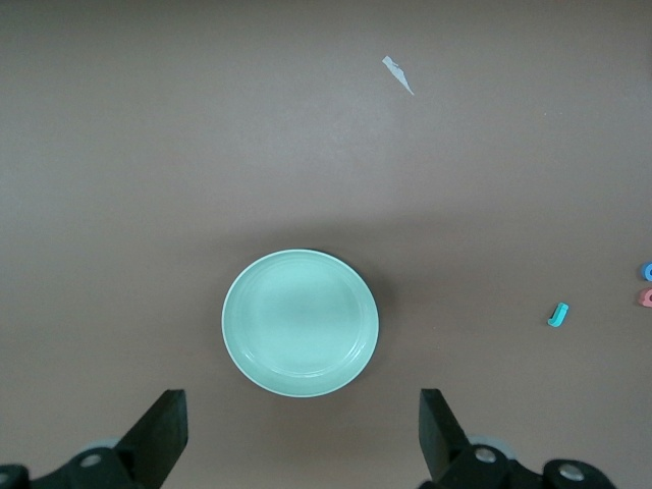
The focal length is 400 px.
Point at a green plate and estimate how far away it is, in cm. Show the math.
Location: (300, 313)
Edge pixels: (222, 323), (378, 323)
Size in the image = 378 − 222 = 156 px
Real size ≈ 19.7 cm
Distance from the camera = focal length × real size ÷ size in the image = 400 × 19.7 ÷ 156 = 50.5 cm
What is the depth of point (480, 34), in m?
0.46
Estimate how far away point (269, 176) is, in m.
0.49
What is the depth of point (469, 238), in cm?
49.9
